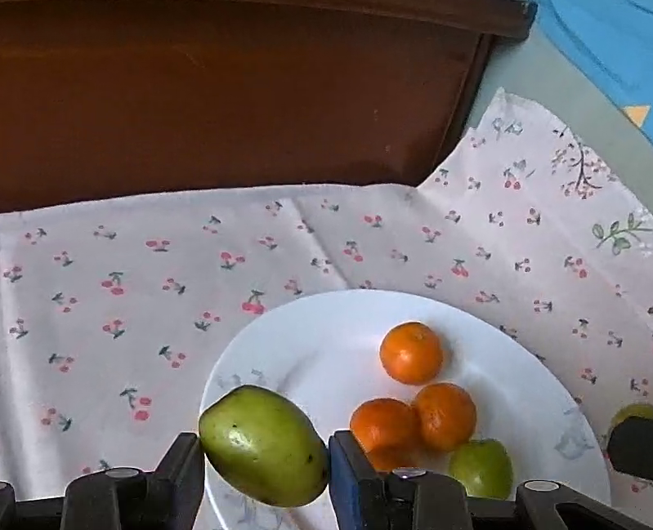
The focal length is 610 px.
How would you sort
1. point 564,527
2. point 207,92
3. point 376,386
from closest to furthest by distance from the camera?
point 564,527 → point 376,386 → point 207,92

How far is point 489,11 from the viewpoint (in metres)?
0.380

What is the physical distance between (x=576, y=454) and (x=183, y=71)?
0.978ft

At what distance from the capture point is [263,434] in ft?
0.447

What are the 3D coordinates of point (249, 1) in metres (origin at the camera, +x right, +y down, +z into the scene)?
(-0.039, -0.142, 0.304)

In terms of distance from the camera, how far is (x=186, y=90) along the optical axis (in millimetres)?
339

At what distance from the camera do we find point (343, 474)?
120mm

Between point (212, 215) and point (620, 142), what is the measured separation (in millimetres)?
264

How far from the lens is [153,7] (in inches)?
11.55

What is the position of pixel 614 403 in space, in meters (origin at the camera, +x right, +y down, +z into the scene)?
(0.179, 0.082, 0.341)

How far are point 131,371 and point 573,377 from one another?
25.7 cm

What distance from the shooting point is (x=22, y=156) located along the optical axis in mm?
317

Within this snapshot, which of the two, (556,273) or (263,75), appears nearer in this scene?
(263,75)

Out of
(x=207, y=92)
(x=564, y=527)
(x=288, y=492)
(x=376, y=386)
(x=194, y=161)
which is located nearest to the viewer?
(x=564, y=527)

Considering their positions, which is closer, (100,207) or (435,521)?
(435,521)

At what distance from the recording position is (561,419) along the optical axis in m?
0.303

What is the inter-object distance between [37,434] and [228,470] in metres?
0.140

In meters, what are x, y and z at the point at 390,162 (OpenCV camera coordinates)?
(0.048, -0.077, 0.453)

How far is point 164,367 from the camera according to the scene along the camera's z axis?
28.0 cm

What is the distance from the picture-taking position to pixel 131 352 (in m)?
0.281

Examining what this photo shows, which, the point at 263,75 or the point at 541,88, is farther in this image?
the point at 541,88

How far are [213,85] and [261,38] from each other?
0.040 metres

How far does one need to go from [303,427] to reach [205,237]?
0.237 meters
